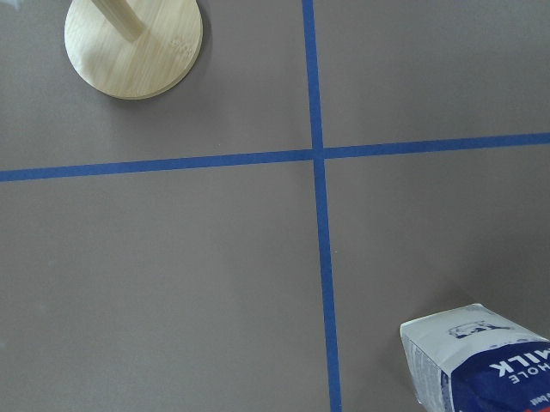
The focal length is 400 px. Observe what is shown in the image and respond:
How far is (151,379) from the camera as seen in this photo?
360mm

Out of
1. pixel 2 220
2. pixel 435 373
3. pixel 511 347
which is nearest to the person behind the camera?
pixel 511 347

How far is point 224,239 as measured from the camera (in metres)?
0.363

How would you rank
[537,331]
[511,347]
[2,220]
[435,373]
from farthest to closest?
[2,220] → [537,331] → [435,373] → [511,347]

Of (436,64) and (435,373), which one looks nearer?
(435,373)

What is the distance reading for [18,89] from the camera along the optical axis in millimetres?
377

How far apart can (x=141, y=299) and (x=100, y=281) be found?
0.042 meters

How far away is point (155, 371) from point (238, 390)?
0.077 meters

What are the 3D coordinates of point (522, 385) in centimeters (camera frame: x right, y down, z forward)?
(13.1, 9.4, 21.1)

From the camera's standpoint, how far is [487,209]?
0.354 meters

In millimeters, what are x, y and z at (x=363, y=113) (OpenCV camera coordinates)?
(80, -86, 362)

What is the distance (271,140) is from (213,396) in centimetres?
23.6

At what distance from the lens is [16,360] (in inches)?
14.40

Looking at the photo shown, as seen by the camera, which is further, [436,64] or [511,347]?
[436,64]

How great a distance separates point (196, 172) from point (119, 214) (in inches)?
3.18

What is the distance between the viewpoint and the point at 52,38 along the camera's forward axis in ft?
1.239

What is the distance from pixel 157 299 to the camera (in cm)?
36.3

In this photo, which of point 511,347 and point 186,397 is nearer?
point 511,347

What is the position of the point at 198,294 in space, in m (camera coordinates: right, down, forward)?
(-0.069, 0.078, 0.361)

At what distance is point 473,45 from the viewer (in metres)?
0.360

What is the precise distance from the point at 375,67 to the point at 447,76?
6.4cm

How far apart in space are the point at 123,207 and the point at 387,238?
0.241 m

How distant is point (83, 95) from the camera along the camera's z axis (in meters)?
0.374
